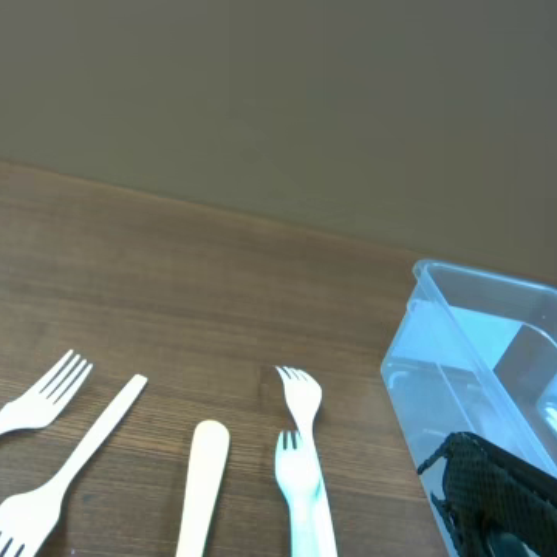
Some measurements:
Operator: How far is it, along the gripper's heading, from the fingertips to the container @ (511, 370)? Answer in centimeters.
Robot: 26.9 cm
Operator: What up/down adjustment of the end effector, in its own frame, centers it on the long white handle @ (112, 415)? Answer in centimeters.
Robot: 14.1 cm down
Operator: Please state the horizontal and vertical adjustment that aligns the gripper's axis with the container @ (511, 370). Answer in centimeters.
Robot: 25.1 cm right, 17.7 cm down
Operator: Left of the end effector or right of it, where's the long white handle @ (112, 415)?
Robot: left
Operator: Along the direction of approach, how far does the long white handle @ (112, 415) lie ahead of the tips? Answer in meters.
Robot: 0.173 m
